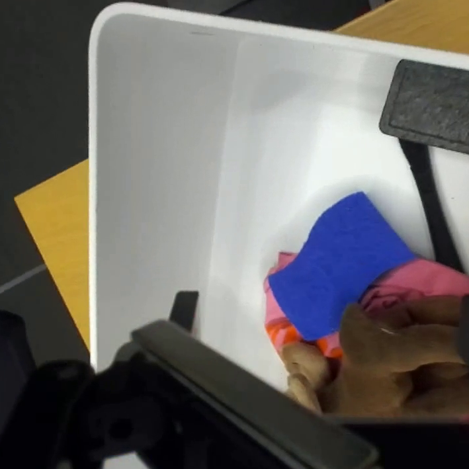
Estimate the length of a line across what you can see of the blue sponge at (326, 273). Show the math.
True size ≈ 11.2 cm
Endpoints: (284, 314), (384, 220)
Apparent size = sqrt((384 - 284)^2 + (314 - 220)^2) = 137 px
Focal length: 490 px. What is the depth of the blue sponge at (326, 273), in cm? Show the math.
Depth = focal length * true size / apparent size = 490 * 11.2 / 137 = 40.1 cm
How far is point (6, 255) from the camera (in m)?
2.16
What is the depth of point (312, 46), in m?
0.37
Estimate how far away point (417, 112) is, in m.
0.31
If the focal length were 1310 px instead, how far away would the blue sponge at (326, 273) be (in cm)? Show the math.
Depth = focal length * true size / apparent size = 1310 * 11.2 / 137 = 107.1 cm
